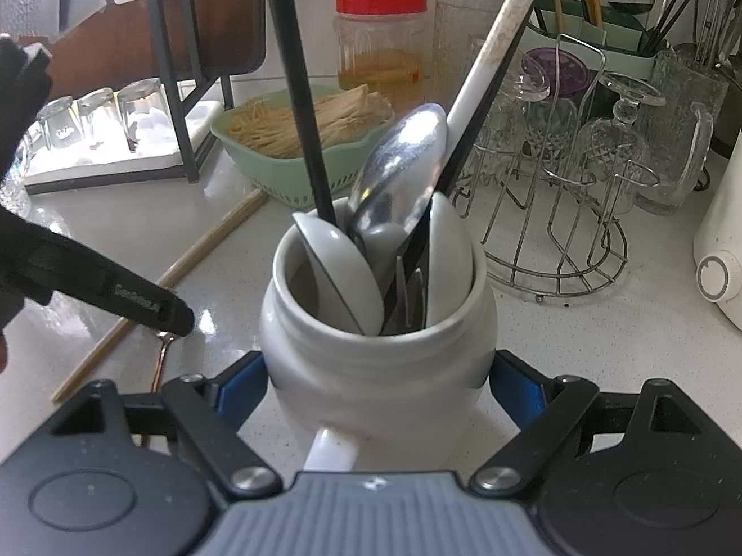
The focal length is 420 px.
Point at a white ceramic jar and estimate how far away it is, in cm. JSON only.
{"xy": [371, 403], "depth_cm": 9.6}
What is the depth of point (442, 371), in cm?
9.7
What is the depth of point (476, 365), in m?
0.103
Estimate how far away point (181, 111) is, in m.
0.342
